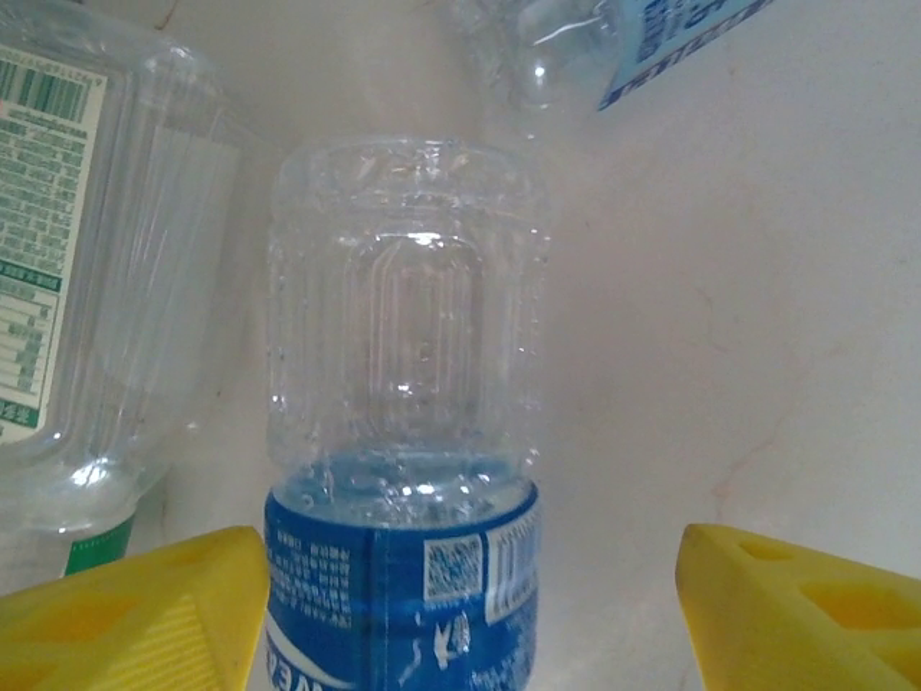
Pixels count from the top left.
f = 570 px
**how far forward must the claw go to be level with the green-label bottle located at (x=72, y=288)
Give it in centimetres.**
3.4 centimeters.

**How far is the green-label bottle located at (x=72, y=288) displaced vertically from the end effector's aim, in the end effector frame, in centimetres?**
3.4 centimeters up.

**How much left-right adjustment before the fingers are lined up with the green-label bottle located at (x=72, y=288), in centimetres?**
7.8 centimeters left.

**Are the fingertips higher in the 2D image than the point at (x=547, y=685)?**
Yes.

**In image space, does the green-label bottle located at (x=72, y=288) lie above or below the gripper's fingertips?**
Above.

